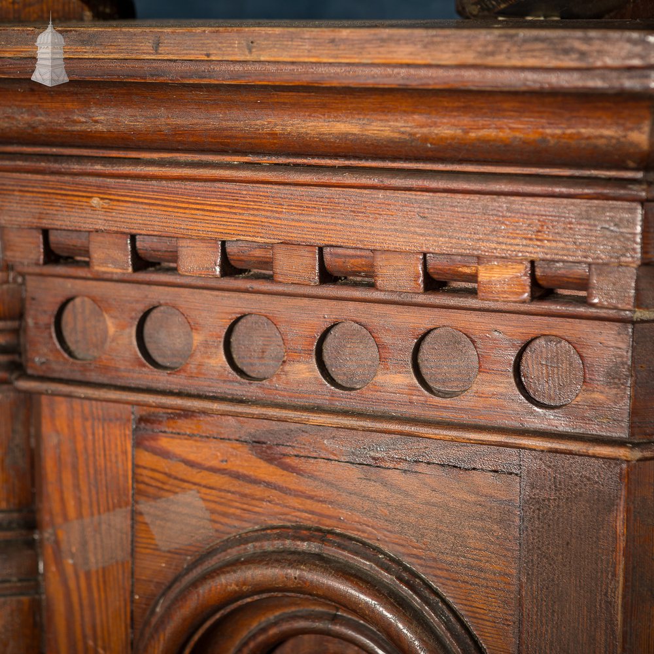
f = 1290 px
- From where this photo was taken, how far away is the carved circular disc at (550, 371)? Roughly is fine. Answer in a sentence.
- It's about 0.70 m away.
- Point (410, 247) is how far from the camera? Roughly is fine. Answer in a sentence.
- The depth is 0.71 m.
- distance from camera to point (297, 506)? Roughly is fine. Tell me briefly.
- 0.76 m or so.
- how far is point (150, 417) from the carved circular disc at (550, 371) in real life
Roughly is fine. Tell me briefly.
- About 0.25 m apart.
